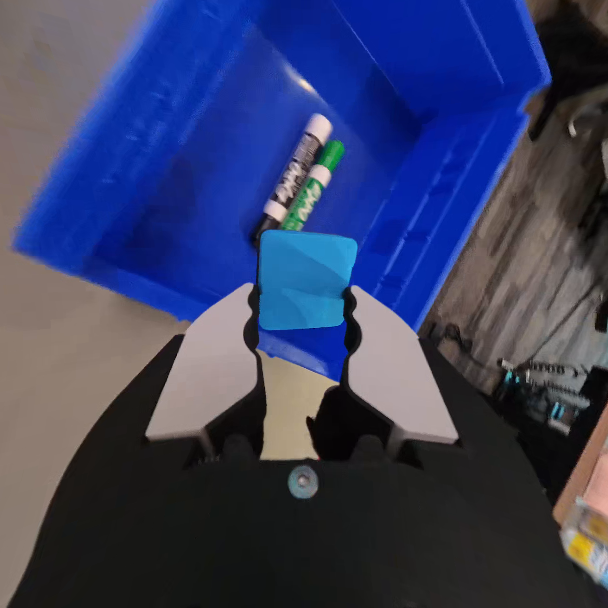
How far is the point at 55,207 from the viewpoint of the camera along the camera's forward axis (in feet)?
0.322

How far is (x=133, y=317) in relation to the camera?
20.1 cm

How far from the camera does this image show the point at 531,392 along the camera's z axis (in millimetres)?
2124

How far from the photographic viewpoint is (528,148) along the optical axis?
1536mm

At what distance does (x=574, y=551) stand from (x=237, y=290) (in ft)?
4.706

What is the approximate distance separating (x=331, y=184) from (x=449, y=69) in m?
0.133

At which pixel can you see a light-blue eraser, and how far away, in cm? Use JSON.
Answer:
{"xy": [306, 279], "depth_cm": 13.2}

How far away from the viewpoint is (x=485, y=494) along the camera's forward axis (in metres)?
0.052

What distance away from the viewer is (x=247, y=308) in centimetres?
10.7

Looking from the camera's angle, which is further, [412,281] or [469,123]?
[469,123]

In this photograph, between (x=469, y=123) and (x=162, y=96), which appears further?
(x=469, y=123)

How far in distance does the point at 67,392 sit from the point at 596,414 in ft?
4.629

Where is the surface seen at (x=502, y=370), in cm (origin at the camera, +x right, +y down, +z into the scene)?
(155.0, 52.3, 199.0)

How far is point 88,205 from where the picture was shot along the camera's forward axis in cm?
11.7

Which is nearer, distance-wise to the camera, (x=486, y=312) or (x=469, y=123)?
(x=469, y=123)

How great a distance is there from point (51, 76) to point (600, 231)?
3388 mm

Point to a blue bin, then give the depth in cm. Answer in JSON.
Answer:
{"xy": [157, 170], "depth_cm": 17.4}

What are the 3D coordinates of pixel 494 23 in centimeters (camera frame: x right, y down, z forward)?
(13.6, -20.0, 18.2)

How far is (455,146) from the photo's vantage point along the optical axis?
0.234 meters
